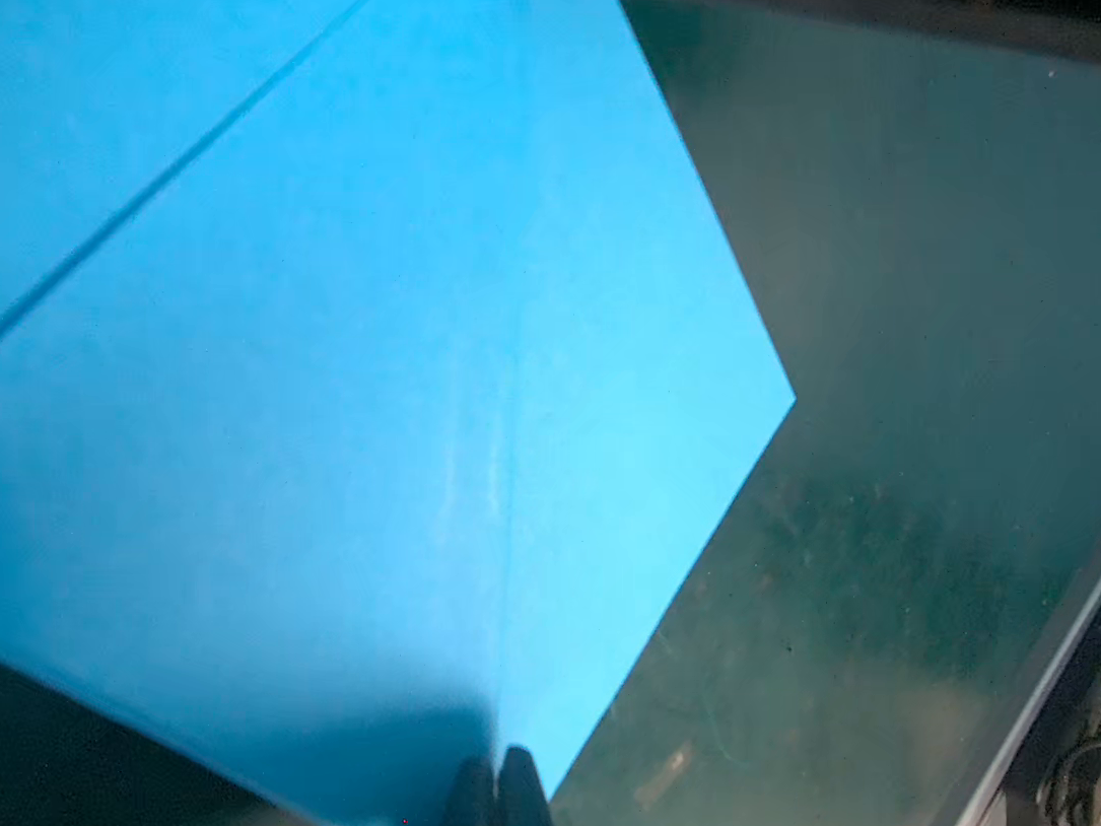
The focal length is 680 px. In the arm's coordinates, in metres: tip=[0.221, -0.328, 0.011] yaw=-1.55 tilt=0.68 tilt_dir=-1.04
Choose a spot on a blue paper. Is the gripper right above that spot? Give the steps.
Blue paper: pixel (130, 247)
Going straight down, the gripper lands at: (487, 748)
Gap right in the picture ~ -0.040 m
Gap up in the picture ~ 0.064 m
Picture right, in the arm's axes = (cos(yaw), sin(yaw)) = (cos(-1.55), sin(-1.55)) = (0.021, -1.000)
Picture up, in the arm's axes = (-sin(yaw), cos(yaw)) = (1.000, 0.021)
Move = gap right * picture right + gap up * picture up = -0.040 * (0.021, -1.000) + 0.064 * (1.000, 0.021) = (0.063, 0.041) m
Goal = tip + move = (0.221, -0.328) + (0.063, 0.041) = (0.284, -0.287) m
Length of the move = sqrt(0.063**2 + 0.041**2) = 0.075 m
Lined up (within 0.02 m)? 0.075 >= 0.02, so no
